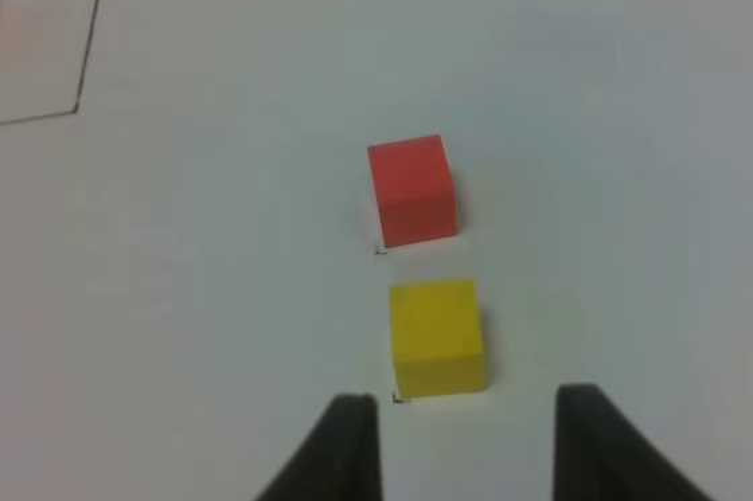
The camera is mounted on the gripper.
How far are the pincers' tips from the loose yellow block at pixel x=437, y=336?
Measured from the fingertips, the loose yellow block at pixel x=437, y=336 is 9.5 inches away.
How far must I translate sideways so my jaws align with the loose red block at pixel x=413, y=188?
The lateral shift required before the jaws line up with the loose red block at pixel x=413, y=188 is 0.4 inches to the left.
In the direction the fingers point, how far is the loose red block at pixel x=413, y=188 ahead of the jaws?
Moving straight along its axis, the tool tip reaches the level of the loose red block at pixel x=413, y=188 after 11.5 inches.
